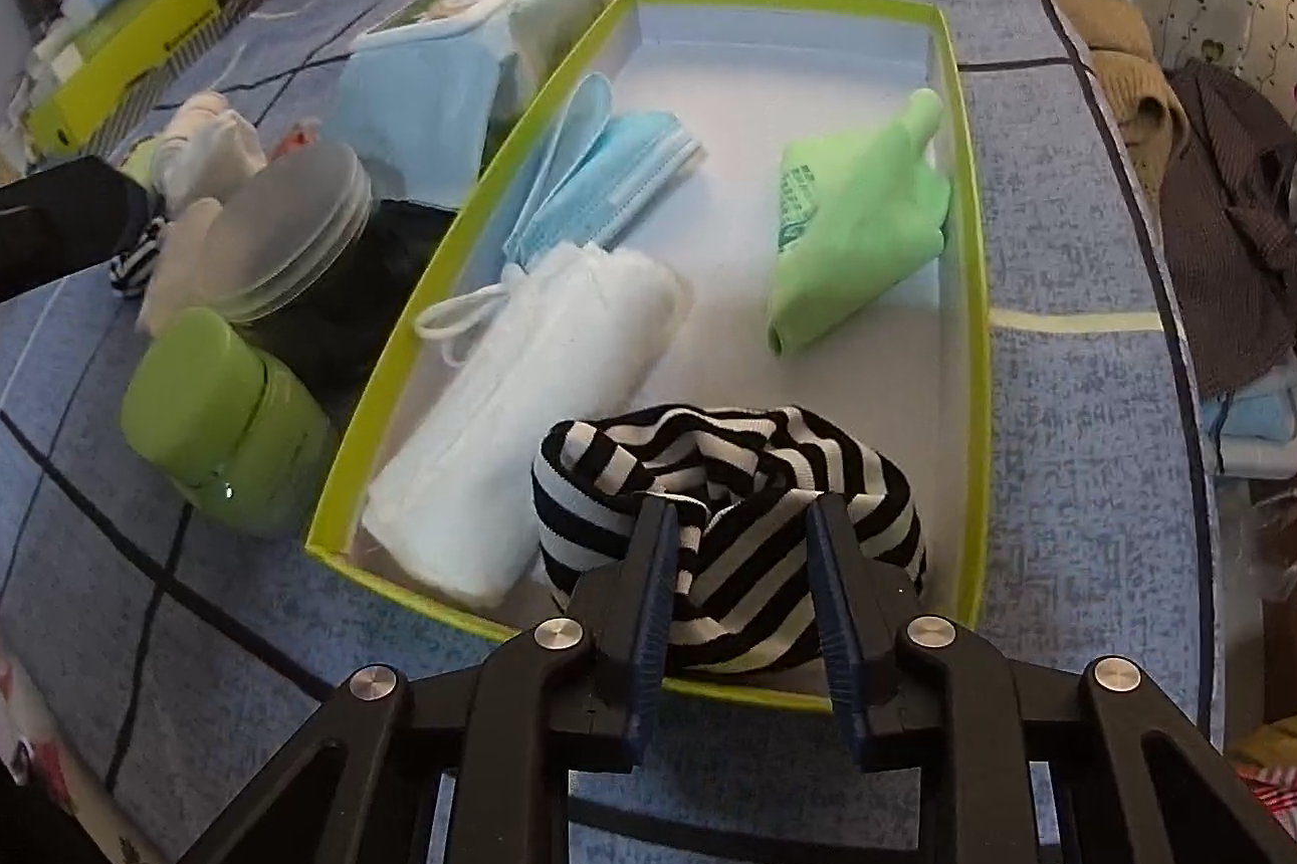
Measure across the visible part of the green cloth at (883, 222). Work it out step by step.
Physical span ≈ 5.3 cm
Edge pixels: (778, 213), (942, 228)
Span in the image = sqrt((942 - 778)^2 + (228 - 213)^2) = 165 px
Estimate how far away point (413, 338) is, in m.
0.158
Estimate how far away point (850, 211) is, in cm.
17.6
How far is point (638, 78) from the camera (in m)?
0.267
